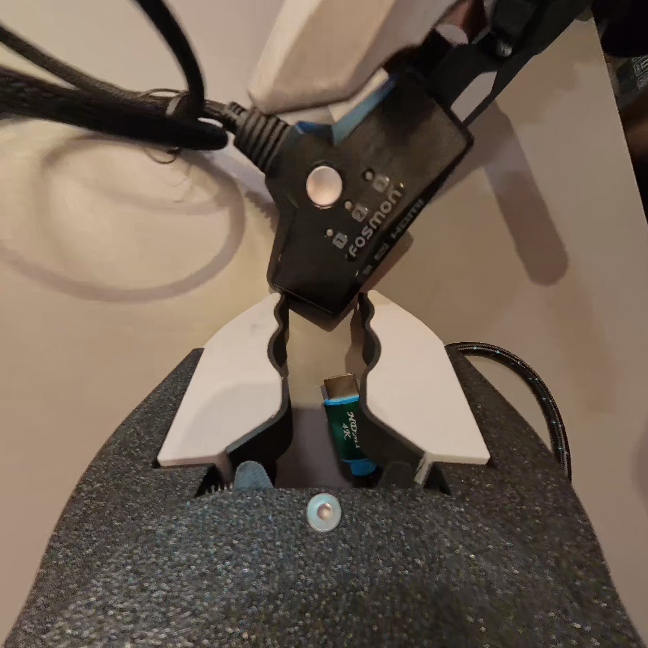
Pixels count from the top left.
At what distance from the camera does the point at (240, 380) appear in inches? No need to be exact. 3
Which one's further back, the point at (137, 147) or the point at (59, 499)? point at (137, 147)
How distant is the point at (130, 318) from the point at (620, 548) in inches? No need to be exact. 11
If you measured straight from the point at (240, 380) to the point at (243, 301) with a ruler, what would you get in inches? No need to be exact. 3
Which has the larger distance to the camera, the point at (620, 548) or the point at (130, 318)? point at (620, 548)
distance from camera to the point at (243, 301) in inches? No need to be exact. 6
